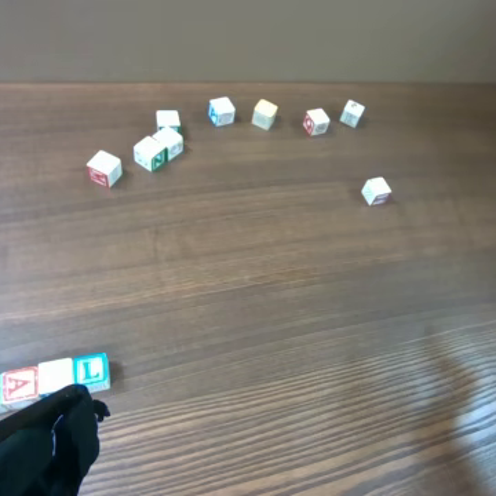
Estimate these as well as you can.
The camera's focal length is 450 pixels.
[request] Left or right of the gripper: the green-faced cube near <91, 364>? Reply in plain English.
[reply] Looks like left.
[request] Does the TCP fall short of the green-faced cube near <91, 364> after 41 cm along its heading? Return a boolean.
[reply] false
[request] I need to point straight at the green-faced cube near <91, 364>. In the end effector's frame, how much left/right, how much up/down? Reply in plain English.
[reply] It's 22.3 cm to the left and 22.7 cm down.
